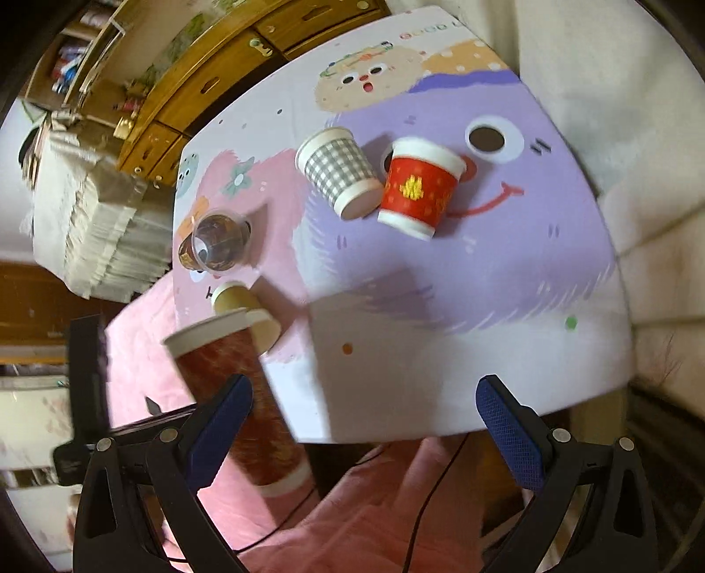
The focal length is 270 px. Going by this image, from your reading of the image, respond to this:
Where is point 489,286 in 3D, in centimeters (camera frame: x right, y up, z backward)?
(14.1, 1.7, -27.6)

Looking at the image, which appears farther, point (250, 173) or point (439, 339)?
point (250, 173)

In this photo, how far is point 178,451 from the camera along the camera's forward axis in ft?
0.191

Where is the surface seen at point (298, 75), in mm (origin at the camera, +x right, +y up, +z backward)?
(-138, 486, -415)

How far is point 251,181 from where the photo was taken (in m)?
0.429

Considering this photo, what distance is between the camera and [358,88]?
35.4 cm

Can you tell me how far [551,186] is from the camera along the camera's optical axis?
0.246 m

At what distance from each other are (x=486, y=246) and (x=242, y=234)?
0.359 meters

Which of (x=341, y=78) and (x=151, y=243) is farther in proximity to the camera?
(x=151, y=243)

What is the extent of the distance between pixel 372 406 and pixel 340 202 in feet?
0.809

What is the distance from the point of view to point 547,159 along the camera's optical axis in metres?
0.246

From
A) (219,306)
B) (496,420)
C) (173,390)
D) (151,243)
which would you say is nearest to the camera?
(496,420)

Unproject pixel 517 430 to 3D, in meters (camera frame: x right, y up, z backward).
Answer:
(0.052, -0.043, -0.072)

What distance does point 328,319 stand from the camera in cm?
35.0

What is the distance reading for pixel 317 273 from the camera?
1.183 feet

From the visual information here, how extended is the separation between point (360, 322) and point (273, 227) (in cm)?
20.7

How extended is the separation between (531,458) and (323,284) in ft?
1.053

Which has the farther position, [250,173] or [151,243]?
[151,243]

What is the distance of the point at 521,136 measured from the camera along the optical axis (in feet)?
0.847

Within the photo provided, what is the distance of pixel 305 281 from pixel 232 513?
89.8cm

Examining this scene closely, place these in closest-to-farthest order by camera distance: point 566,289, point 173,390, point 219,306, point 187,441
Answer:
point 187,441 → point 566,289 → point 219,306 → point 173,390

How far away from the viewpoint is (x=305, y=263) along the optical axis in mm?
369

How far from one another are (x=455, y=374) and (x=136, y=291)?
8.696ft
